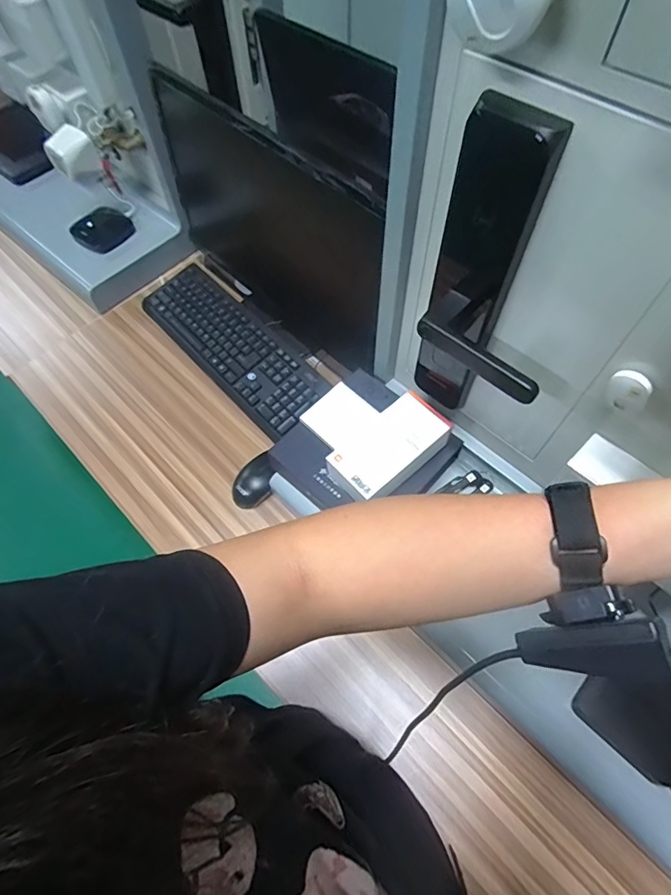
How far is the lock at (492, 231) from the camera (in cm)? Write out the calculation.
Edges: (494, 91), (454, 410)
Physical span ≈ 32.6 cm
Apparent span = sqrt((494 - 454)^2 + (410 - 91)^2) = 321 px
Focal length ≈ 470 px
Depth = focal length * physical span / apparent span = 470 * 32.6 / 321 = 47.7 cm
